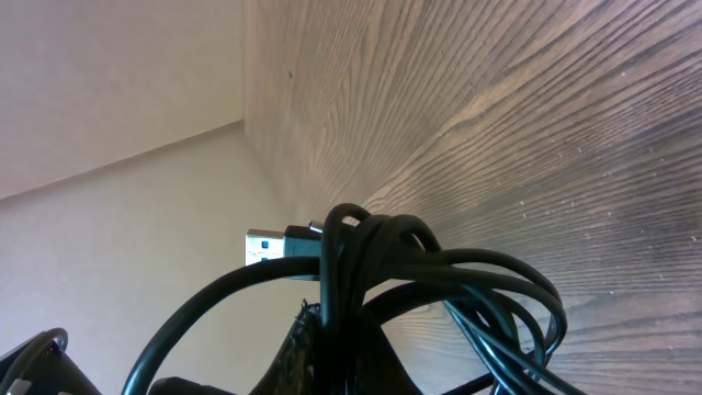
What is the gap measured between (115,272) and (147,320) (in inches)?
5.01

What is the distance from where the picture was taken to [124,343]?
74.4cm

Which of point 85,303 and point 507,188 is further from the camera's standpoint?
point 85,303

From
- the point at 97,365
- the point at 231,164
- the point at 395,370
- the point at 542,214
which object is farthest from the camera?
the point at 231,164

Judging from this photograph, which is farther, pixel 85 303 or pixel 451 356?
pixel 85 303

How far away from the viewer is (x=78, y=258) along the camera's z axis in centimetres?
76.0

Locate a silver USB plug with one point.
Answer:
(265,247)

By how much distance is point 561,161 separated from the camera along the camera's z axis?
0.738 feet

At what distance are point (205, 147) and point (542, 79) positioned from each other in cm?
85.2

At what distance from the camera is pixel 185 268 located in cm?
82.0

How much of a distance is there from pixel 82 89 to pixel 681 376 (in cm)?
77.8

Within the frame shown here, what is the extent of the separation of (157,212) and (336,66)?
63.6 cm

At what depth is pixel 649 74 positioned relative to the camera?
0.548 feet

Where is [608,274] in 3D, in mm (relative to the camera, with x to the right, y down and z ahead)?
(171, 52, 232)

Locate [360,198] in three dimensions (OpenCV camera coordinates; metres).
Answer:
(0.018, 0.003, 0.513)

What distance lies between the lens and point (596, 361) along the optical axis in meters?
0.27

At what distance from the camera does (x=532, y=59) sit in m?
0.21

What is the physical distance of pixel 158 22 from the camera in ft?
1.72
